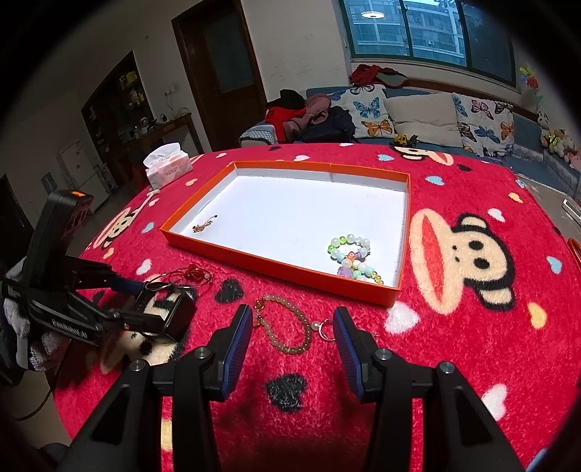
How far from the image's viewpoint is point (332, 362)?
0.152 m

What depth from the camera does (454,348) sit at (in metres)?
0.130

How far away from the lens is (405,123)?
50.77 inches

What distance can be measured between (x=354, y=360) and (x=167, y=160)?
0.595 m

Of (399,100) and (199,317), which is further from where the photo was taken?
(399,100)

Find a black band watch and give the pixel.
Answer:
(174, 316)

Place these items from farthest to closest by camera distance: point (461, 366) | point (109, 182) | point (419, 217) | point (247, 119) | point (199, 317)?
point (109, 182), point (247, 119), point (419, 217), point (199, 317), point (461, 366)

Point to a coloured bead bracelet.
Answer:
(353, 256)

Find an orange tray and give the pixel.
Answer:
(276, 259)

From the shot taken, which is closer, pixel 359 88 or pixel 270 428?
pixel 270 428

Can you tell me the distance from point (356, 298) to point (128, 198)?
3.854 m

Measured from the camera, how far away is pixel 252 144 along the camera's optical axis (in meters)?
1.275

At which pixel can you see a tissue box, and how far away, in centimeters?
(167, 166), 46.9 centimeters

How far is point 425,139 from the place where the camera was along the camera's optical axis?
1.210m

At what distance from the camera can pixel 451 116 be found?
110.9 centimetres

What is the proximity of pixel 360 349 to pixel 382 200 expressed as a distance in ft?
0.784

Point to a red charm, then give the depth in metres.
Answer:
(196,275), 0.241 metres

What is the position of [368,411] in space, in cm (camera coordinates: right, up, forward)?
(5.3, -11.0, 11.6)

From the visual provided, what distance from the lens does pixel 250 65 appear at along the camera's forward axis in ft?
5.053

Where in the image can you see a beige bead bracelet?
[287, 326]

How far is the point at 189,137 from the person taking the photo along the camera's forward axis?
2.312 meters

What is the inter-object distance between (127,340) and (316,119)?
62.56 inches

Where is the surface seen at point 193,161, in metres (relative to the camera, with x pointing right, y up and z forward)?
(-0.293, 0.269, 0.589)
